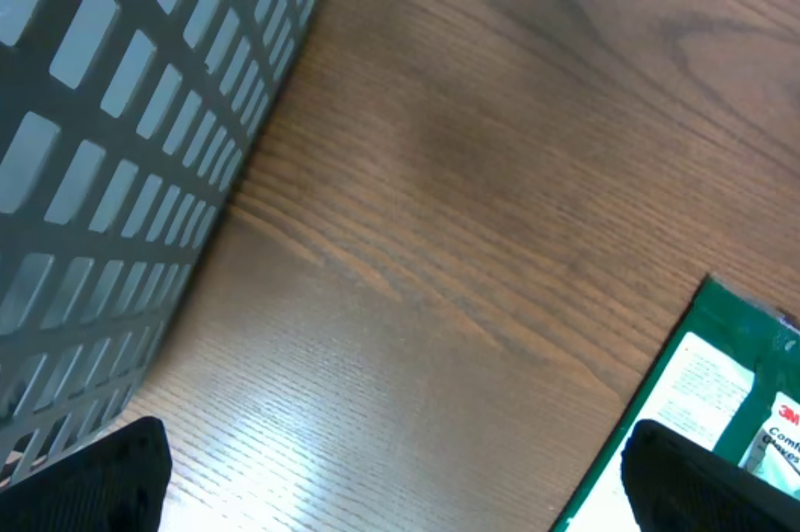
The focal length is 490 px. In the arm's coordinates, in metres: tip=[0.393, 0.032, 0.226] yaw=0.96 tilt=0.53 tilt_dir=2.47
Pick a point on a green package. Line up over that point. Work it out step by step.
Green package: at (749, 386)
Spot straight below the gripper: (377, 349)
Error right in the image ≈ 0.244 m
Error up in the image ≈ -0.021 m
Image right, in the arm's axes = (cos(yaw), sin(yaw)) = (cos(0.96), sin(0.96)) = (0.574, 0.819)
Image up, in the arm's axes = (-sin(yaw), cos(yaw)) = (-0.819, 0.574)
Move = error right * image right + error up * image up = 0.244 * (0.574, 0.819) + (-0.021) * (-0.819, 0.574) = (0.157, 0.188) m
Target = tip + move = (0.393, 0.032) + (0.157, 0.188) = (0.550, 0.220) m
Distance to move = sqrt(0.157^2 + 0.188^2) = 0.245 m
Already lined up (within 0.02 m)? 0.245 >= 0.02, so no
